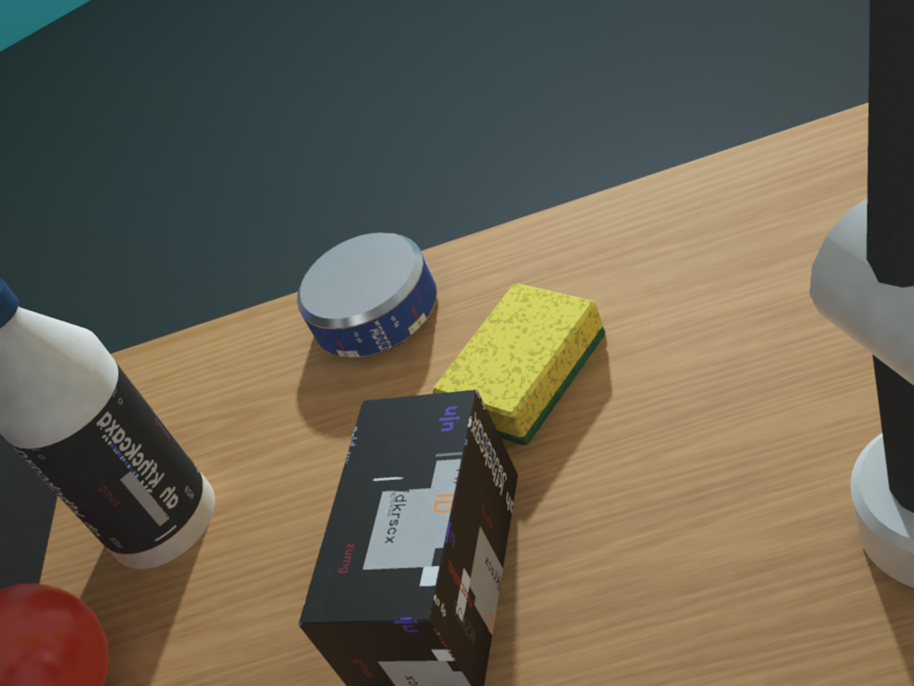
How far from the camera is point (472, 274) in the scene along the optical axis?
2.437 feet

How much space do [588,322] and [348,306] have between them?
151 mm

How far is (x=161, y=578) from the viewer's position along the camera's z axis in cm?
64.7

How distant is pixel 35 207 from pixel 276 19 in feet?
2.491

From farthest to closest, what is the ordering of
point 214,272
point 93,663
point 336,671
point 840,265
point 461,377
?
point 214,272
point 461,377
point 93,663
point 336,671
point 840,265

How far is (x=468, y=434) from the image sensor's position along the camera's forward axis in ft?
1.799

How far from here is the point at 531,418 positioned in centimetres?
62.2

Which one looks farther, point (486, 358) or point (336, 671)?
point (486, 358)

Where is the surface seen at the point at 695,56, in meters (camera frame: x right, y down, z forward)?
(0.447, -0.536, 2.166)

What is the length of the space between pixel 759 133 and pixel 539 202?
0.386 m

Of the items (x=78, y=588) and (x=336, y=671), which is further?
(x=78, y=588)

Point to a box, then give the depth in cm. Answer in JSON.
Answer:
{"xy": [414, 545], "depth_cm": 51.1}

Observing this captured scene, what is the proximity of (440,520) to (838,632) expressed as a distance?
0.582 ft

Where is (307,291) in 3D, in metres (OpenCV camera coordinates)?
(-0.094, -0.032, 0.728)

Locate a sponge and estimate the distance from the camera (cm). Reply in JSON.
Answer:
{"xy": [525, 357], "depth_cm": 63.4}

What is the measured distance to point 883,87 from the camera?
35.3 cm

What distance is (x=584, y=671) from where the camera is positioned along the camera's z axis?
20.52 inches

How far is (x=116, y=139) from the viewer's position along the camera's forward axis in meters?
2.711

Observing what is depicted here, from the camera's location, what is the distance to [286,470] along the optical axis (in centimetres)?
67.4
